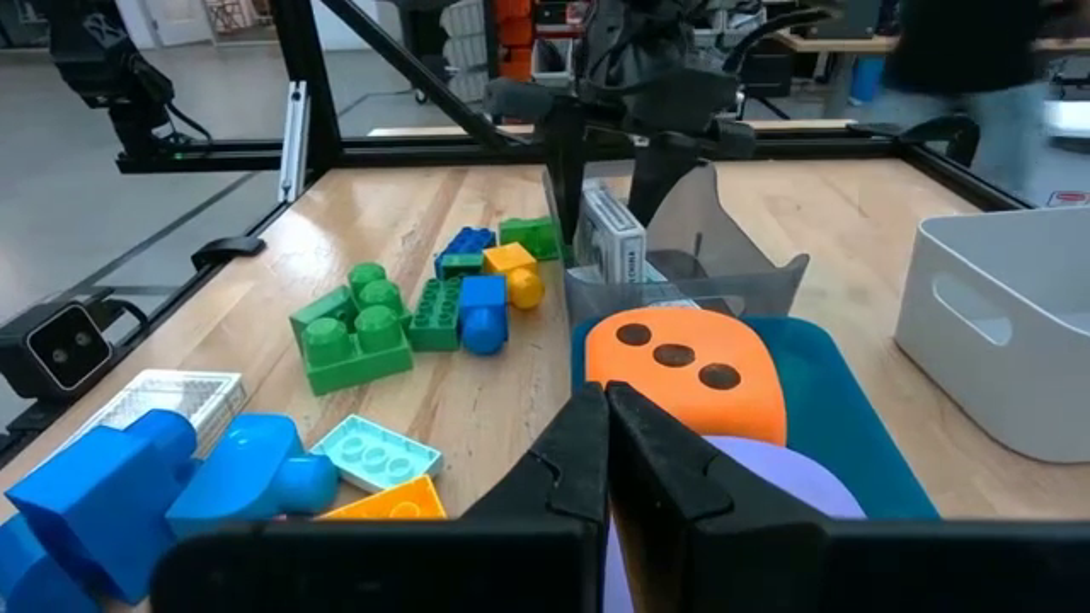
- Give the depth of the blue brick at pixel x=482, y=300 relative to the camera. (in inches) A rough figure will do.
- Approx. 15 inches.
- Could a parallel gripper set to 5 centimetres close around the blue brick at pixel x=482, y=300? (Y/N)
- Y.
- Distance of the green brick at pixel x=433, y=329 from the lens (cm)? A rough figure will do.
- Approx. 37 centimetres.
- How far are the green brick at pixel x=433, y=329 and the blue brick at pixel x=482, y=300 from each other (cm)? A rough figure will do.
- Approx. 4 centimetres.
